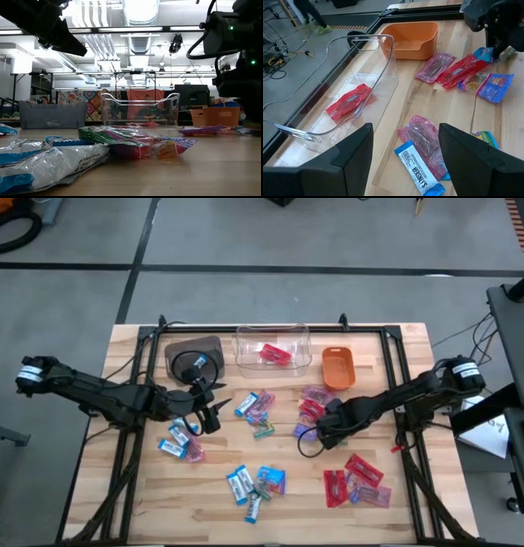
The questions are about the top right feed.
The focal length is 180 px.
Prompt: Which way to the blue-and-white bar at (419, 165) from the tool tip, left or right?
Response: Right for the blue-and-white bar at (419, 165).

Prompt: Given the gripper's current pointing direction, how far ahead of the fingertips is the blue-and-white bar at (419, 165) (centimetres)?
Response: Around 11.7 centimetres to go.

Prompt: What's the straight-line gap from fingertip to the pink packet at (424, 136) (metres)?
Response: Around 0.203 metres to the pink packet at (424, 136).

